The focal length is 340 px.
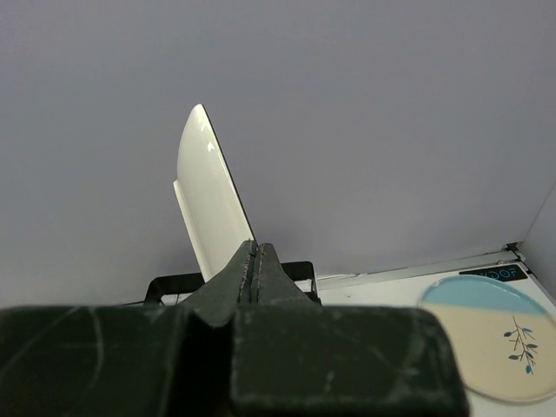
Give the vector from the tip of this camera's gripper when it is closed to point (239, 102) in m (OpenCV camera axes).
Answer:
(-0.035, -0.155, 0.282)

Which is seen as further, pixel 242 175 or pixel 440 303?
pixel 440 303

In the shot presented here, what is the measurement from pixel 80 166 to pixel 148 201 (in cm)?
10.3

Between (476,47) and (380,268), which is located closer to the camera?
(476,47)

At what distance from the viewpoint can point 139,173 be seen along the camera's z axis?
0.483m

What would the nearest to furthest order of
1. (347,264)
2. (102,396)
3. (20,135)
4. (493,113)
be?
(102,396)
(20,135)
(493,113)
(347,264)

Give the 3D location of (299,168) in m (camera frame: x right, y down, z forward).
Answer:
(0.041, -0.064, 0.503)

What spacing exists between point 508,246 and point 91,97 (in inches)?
30.07

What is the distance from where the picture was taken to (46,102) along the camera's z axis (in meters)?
0.405

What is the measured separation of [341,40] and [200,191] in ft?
1.001

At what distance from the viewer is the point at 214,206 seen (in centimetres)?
17.8

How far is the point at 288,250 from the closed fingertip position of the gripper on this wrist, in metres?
0.470

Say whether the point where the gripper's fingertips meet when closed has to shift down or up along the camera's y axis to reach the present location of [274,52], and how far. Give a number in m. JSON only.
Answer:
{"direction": "up", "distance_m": 0.203}

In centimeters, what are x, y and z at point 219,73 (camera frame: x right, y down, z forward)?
(-6.2, -16.5, 40.6)

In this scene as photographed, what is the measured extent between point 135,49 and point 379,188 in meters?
0.389

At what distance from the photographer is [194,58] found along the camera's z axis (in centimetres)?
39.2

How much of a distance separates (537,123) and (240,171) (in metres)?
0.439

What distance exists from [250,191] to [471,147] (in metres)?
0.339

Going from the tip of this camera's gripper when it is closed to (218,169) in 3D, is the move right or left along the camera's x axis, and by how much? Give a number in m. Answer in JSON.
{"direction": "left", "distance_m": 0.021}

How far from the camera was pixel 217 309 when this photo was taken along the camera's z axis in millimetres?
76

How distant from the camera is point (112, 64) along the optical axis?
38.8 cm

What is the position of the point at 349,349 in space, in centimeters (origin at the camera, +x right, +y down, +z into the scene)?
(0.7, 1.3, 3.1)

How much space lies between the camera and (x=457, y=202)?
579 millimetres

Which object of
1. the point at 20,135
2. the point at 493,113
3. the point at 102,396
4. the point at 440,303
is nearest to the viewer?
the point at 102,396

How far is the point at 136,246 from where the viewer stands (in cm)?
57.1

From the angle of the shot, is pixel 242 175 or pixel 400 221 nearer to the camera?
pixel 242 175

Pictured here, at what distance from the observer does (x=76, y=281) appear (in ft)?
1.995
